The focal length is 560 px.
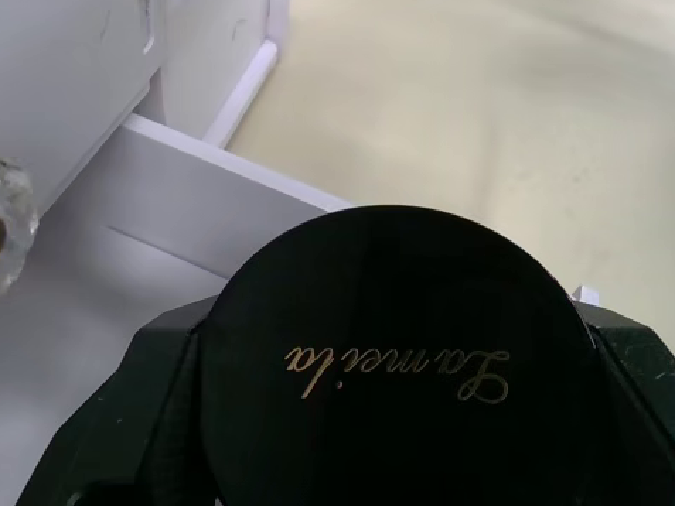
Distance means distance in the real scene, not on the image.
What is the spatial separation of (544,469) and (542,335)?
17 millimetres

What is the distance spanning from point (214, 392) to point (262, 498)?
1.4 cm

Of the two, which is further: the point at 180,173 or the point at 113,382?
the point at 180,173

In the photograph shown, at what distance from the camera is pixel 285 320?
0.074 metres

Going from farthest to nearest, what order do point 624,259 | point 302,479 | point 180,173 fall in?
point 624,259 > point 180,173 > point 302,479

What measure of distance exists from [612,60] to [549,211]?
15.0cm

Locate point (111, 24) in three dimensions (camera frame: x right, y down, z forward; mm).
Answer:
(-41, -41, 99)

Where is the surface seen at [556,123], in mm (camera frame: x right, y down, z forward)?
(103, -61, 264)

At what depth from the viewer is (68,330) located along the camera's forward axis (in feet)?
0.440

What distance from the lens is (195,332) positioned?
3.00 inches

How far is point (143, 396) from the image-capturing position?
64 mm

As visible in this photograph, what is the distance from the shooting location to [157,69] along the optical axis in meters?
0.129

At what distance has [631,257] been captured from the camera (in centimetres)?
21.1

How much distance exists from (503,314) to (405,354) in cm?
1.4

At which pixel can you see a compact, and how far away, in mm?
(398, 397), 69 mm

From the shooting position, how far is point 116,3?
0.098 metres

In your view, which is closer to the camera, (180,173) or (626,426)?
(626,426)

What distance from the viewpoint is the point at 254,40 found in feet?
0.699
